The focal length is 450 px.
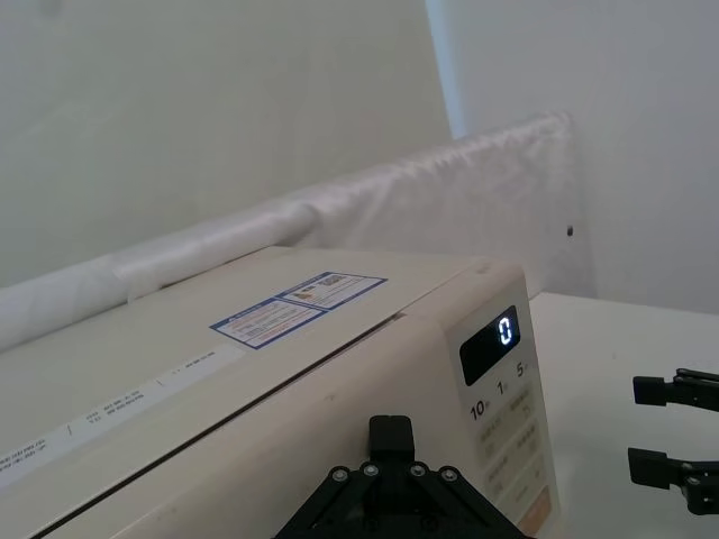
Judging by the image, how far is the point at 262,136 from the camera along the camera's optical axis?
1.903ft

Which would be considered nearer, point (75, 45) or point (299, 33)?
point (75, 45)

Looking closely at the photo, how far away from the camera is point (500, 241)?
712mm

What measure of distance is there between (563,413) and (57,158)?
586mm

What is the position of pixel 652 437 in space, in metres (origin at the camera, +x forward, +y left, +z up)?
(0.421, -0.275, -0.160)

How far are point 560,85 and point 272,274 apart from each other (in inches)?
26.08

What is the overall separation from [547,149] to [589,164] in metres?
0.082

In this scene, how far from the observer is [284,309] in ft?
0.854

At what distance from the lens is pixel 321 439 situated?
167mm

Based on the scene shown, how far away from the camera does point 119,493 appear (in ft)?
0.490

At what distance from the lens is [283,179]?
60.5 cm

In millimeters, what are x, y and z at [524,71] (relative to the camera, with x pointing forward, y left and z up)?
(789, -286, 355)

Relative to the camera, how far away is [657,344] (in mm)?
561

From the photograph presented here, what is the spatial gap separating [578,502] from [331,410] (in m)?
0.320

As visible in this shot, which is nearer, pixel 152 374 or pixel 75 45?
pixel 152 374

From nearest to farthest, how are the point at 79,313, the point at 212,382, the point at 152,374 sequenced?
the point at 212,382, the point at 152,374, the point at 79,313

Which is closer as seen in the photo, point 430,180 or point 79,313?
point 79,313

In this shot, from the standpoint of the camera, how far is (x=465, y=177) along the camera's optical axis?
25.35 inches

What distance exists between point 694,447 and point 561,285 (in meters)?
0.465

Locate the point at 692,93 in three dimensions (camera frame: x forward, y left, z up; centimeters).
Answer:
(64.4, -48.0, 25.8)

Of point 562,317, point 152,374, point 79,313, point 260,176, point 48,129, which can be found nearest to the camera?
point 152,374

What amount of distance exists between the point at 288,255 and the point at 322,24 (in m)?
0.407

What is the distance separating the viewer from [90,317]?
0.360 metres
